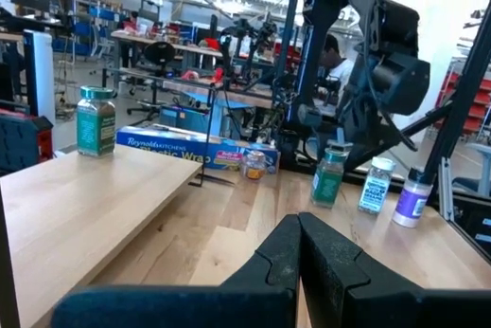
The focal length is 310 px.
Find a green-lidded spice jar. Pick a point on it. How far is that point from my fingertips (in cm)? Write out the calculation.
Where the fingertips would meet: at (295, 227), depth ≈ 11.0 cm
Green-lidded spice jar: at (96, 112), depth ≈ 46.3 cm
Ahead = object depth - fingertip depth = 46.3 - 11.0 = 35.3 cm
Right of the fingertips ≈ -27.0 cm
Down from the fingertips ≈ -11.2 cm
Straight-line distance = sqrt(ahead^2 + right^2 + down^2) = sqrt(35.3^2 + (-27.0)^2 + (-11.2)^2) = 45.8 cm
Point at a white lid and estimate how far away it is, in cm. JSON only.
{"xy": [381, 162], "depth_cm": 58.2}
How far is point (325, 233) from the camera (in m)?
0.09
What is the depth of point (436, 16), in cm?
344.6
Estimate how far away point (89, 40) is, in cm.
379.4
